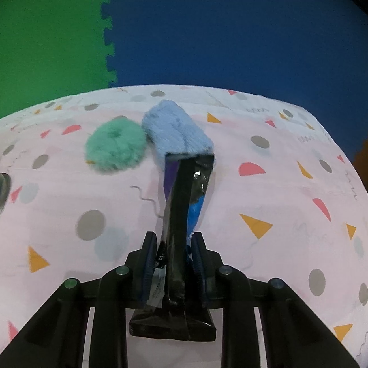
checking depth order, the green fluffy scrunchie at <116, 147> or the surface at <261, 290> nearer the camera? Answer: The surface at <261, 290>.
checking depth order, the light blue fluffy sock at <178, 133> or the surface at <123, 211> nearer the camera? Answer: The surface at <123, 211>.
checking depth order, the surface at <180, 337> or the surface at <154, 83> nearer the camera? Answer: The surface at <180, 337>.
checking depth order, the surface at <90, 167> or the surface at <185, 246> nearer the camera? Answer: The surface at <185, 246>.
Distance, the green fluffy scrunchie at <116, 147> to the surface at <173, 46>? Roughly is fine. Answer: 30 cm.
Given 50 cm, is the surface at <173, 46> nearer the camera than that? Write 1 for yes and 0 for no. Answer: 1
Based on this photo, what's the distance between the surface at <90, 167> and the light blue fluffy sock at <178, 133>? Roughly is fine. Answer: 11 cm.
